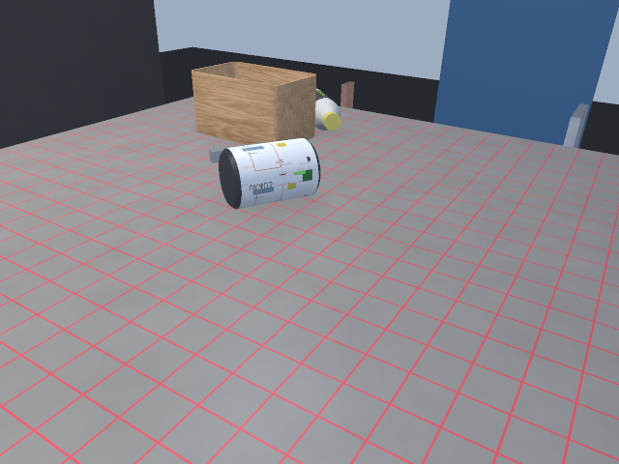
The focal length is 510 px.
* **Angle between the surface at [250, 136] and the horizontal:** 90°
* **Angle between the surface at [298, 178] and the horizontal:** 86°
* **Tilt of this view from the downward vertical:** 62°
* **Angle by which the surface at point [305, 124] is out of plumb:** 0°
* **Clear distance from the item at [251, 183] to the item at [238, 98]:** 13.1 cm
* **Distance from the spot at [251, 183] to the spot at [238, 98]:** 27.7 cm
